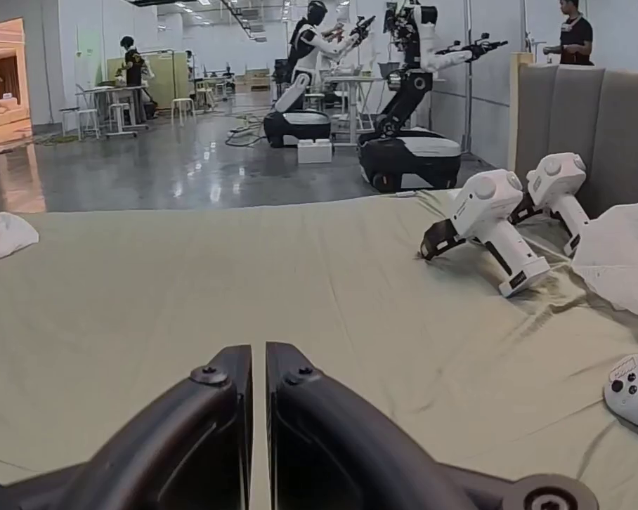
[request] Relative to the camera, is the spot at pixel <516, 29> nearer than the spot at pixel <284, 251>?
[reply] no
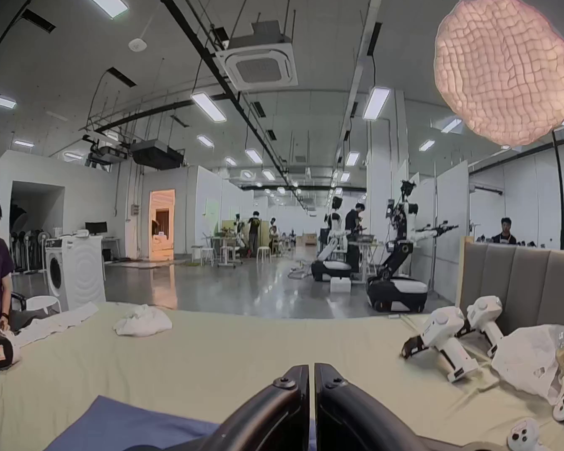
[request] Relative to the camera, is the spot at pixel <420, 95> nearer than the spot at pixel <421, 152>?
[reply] yes
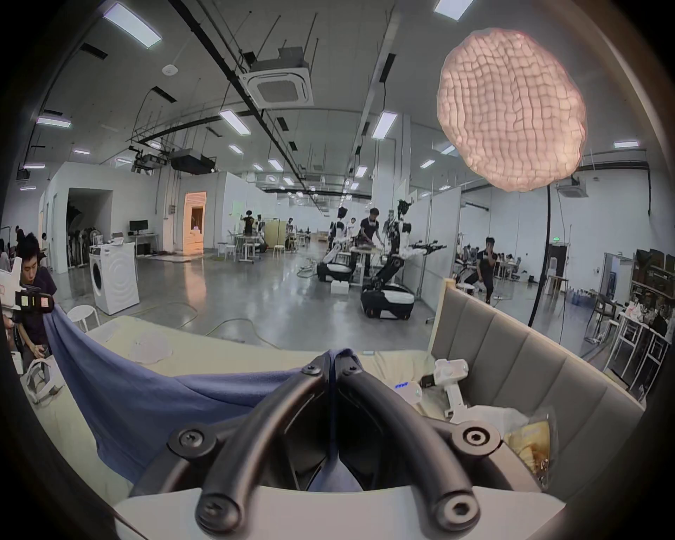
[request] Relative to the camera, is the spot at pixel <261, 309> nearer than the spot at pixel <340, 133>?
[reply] yes
